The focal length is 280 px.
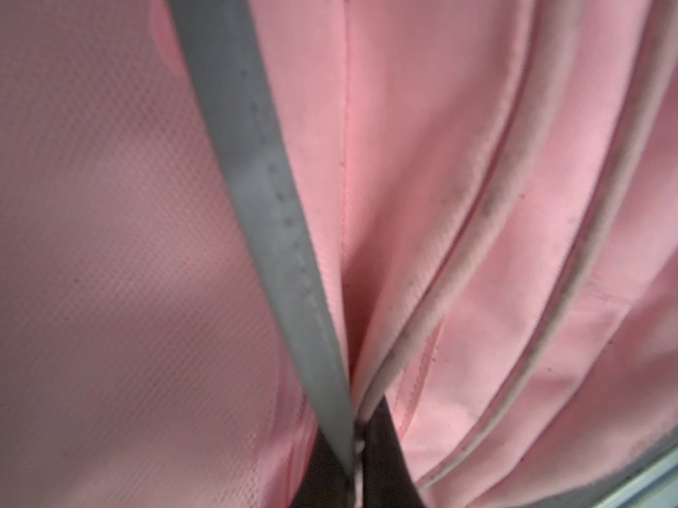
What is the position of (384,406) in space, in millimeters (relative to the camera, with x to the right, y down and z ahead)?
(13, 41, 83)

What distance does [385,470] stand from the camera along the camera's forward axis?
0.06 m

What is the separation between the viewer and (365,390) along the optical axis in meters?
0.08

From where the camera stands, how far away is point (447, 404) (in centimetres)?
11.3

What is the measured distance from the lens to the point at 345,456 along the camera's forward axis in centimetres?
7.0

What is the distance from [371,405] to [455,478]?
85mm

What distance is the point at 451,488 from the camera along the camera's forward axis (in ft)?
0.43

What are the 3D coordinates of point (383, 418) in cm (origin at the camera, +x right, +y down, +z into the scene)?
(1.2, 4.1, 7.8)

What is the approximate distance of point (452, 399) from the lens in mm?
112

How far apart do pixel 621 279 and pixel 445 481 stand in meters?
0.11

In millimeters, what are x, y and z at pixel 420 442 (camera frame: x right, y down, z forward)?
(34, 72, 119)

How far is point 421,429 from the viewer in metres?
0.12

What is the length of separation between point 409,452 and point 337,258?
9.3 cm

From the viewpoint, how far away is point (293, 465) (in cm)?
9.9

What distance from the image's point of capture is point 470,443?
0.12 meters

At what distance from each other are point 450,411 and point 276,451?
0.222ft
